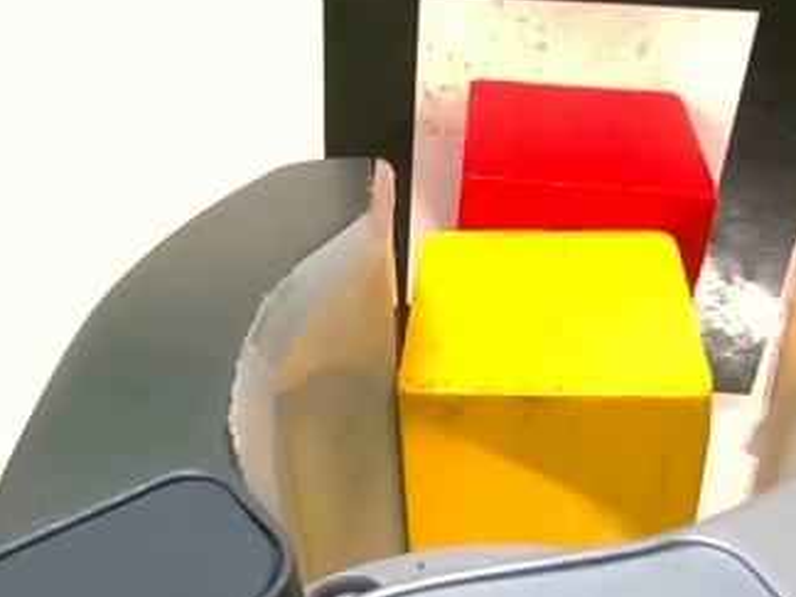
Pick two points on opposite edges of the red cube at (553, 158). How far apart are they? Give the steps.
Physical span: about 4.1 cm
Endpoints: (465, 137), (716, 197)
Span in the image = sqrt((716 - 465)^2 + (197 - 137)^2) = 258 px
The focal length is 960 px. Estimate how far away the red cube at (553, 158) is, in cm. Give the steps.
Distance = focal length * physical span / span in the image = 960 * 4.1 / 258 = 15.3 cm
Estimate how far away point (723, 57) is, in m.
0.167
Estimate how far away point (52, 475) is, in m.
0.076
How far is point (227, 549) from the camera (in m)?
0.068
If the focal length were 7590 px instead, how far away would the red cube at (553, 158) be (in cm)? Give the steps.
Distance = focal length * physical span / span in the image = 7590 * 4.1 / 258 = 120.6 cm
